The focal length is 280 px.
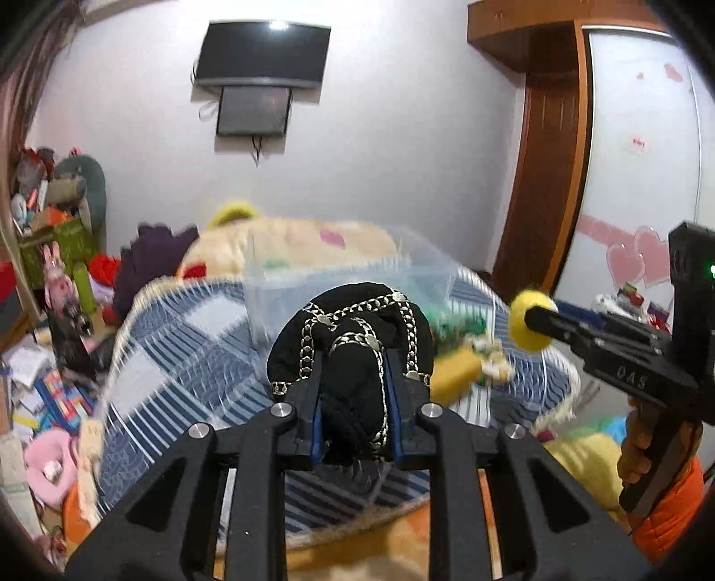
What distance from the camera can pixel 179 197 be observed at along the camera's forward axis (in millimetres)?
1269

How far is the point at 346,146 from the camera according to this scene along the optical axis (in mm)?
1499

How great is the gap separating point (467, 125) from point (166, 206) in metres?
2.117

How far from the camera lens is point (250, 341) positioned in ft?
0.929

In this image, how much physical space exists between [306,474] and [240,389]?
10.4 cm

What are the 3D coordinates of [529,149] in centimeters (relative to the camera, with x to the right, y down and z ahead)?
(143.9, -116.8, 175.8)

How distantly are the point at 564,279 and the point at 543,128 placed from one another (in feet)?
4.655

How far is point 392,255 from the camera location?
467 millimetres

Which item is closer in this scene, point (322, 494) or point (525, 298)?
point (322, 494)

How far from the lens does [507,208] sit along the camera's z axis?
2.102 metres

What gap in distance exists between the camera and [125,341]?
0.255m

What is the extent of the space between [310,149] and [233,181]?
479 millimetres

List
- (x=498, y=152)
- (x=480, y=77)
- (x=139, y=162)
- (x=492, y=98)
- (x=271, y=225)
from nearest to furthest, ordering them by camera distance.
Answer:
1. (x=271, y=225)
2. (x=139, y=162)
3. (x=480, y=77)
4. (x=492, y=98)
5. (x=498, y=152)

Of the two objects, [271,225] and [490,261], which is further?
[490,261]

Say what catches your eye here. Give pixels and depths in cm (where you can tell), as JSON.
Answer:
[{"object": "blue patchwork quilt", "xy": [188, 358], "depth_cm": 24.6}, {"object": "clear plastic bin", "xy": [294, 292]}]

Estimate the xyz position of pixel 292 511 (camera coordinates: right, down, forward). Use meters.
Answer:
(-0.043, 0.149, 0.135)

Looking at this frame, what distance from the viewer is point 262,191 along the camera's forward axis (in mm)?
1453

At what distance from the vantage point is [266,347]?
10.98 inches
